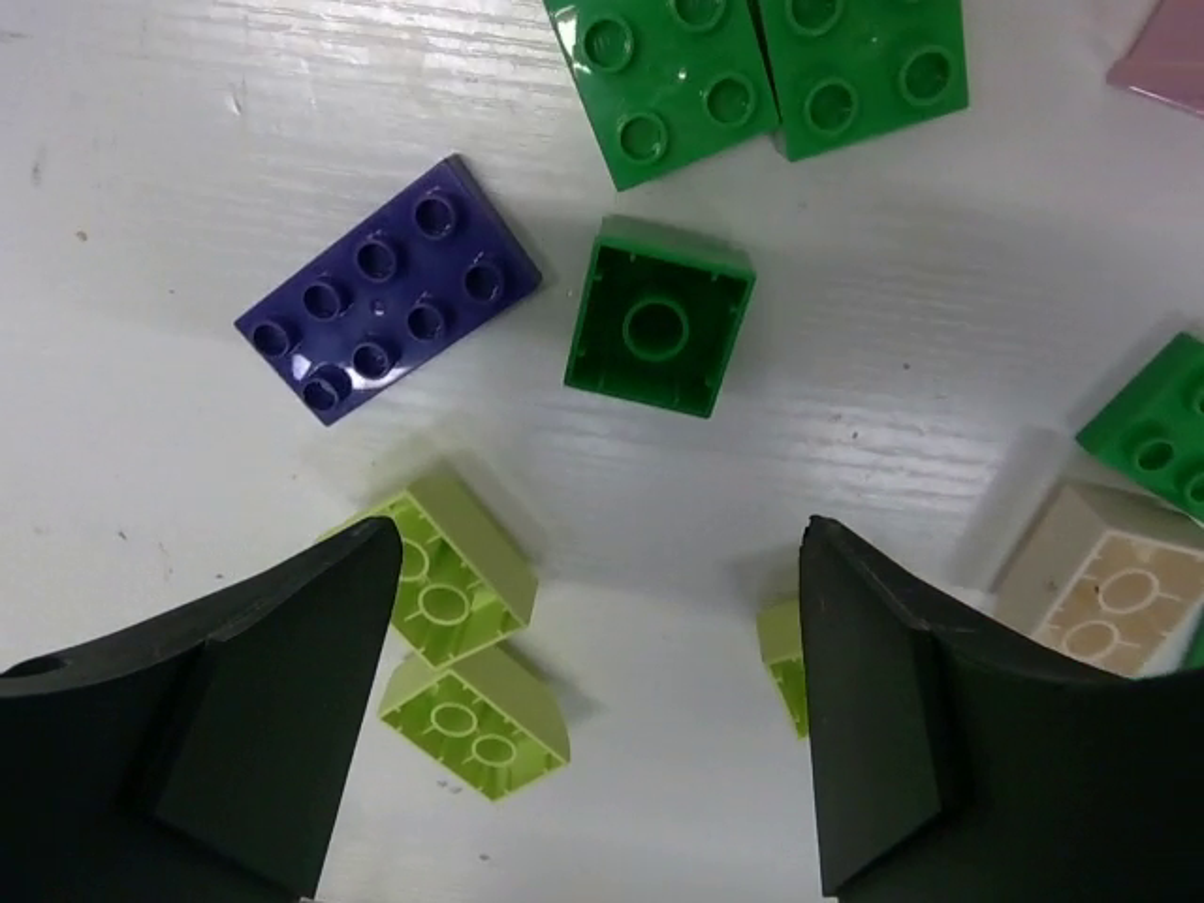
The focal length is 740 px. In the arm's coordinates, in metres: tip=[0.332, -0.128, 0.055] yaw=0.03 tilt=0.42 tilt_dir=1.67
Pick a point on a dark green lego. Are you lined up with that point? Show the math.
Dark green lego: pixel (1148, 433)
Where the gripper would land: (583, 453)
Gap right in the picture ≈ 0.126 m
Gap up in the picture ≈ 0.014 m
Picture right, in the arm's axes = (cos(yaw), sin(yaw)) = (cos(0.03), sin(0.03)) = (1.000, 0.030)
Picture up, in the arm's axes = (-sin(yaw), cos(yaw)) = (-0.030, 1.000)
Move = gap right * picture right + gap up * picture up = 0.126 * (1.000, 0.030) + 0.014 * (-0.030, 1.000) = (0.126, 0.018) m
Goal = tip + move = (0.332, -0.128) + (0.126, 0.018) = (0.458, -0.110) m
Distance to move = sqrt(0.126^2 + 0.018^2) = 0.127 m
Lined up (within 0.02 m)? 0.127 >= 0.02, so no
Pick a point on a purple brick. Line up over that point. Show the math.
Purple brick: pixel (433, 264)
Where the gripper would land: (583, 453)
Gap right in the picture ≈ -0.032 m
Gap up in the picture ≈ 0.049 m
Picture right, in the arm's axes = (cos(yaw), sin(yaw)) = (cos(0.03), sin(0.03)) = (1.000, 0.030)
Picture up, in the arm's axes = (-sin(yaw), cos(yaw)) = (-0.030, 1.000)
Move = gap right * picture right + gap up * picture up = -0.032 * (1.000, 0.030) + 0.049 * (-0.030, 1.000) = (-0.033, 0.048) m
Goal = tip + move = (0.332, -0.128) + (-0.033, 0.048) = (0.299, -0.080) m
Distance to move = sqrt((-0.033)^2 + 0.048^2) = 0.058 m
Lined up before the move (within 0.02 m)? 0.058 >= 0.02, so no
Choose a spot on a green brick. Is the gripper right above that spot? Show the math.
Green brick: pixel (482, 715)
Where the gripper would land: (583, 453)
Gap right in the picture ≈ -0.028 m
Gap up in the picture ≈ -0.075 m
Picture right, in the arm's axes = (cos(yaw), sin(yaw)) = (cos(0.03), sin(0.03)) = (1.000, 0.030)
Picture up, in the arm's axes = (-sin(yaw), cos(yaw)) = (-0.030, 1.000)
Move = gap right * picture right + gap up * picture up = -0.028 * (1.000, 0.030) + (-0.075) * (-0.030, 1.000) = (-0.026, -0.076) m
Goal = tip + move = (0.332, -0.128) + (-0.026, -0.076) = (0.306, -0.204) m
Distance to move = sqrt((-0.026)^2 + (-0.076)^2) = 0.080 m
Lined up (within 0.02 m)? 0.080 >= 0.02, so no
